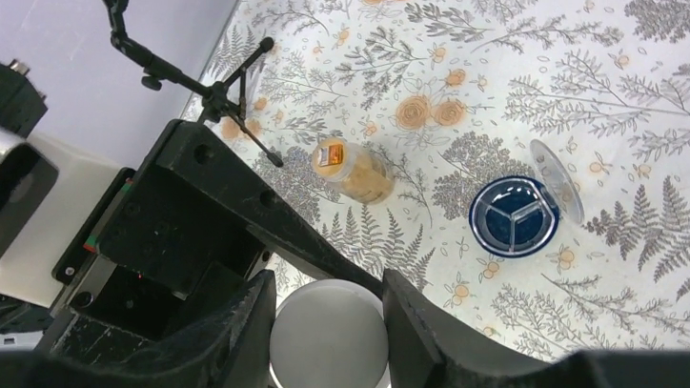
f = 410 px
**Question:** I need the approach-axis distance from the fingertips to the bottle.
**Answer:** About 20.6 cm

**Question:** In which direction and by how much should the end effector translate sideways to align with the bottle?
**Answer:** 2.1 cm right

